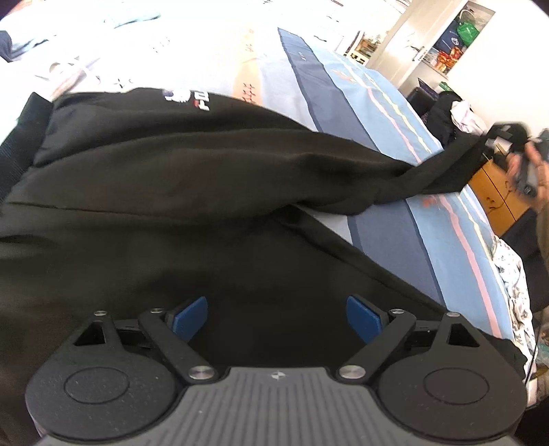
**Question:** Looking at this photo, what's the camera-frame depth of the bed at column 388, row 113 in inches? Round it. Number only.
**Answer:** 28

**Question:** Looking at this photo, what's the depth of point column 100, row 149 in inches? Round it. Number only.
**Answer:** 6

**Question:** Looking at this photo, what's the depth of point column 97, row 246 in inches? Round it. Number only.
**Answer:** 5

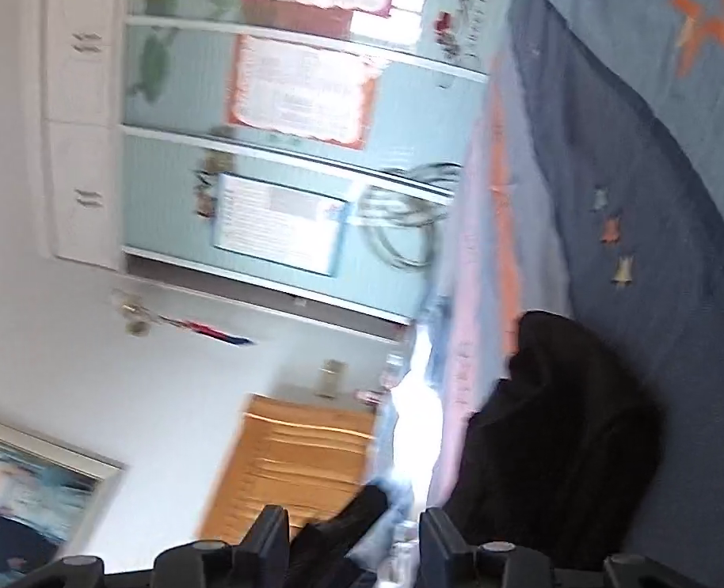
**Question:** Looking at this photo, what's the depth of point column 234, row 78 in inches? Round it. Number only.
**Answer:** 96

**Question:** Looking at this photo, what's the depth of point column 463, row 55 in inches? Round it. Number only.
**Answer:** 87

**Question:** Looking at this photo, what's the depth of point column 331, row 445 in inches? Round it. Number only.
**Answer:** 85

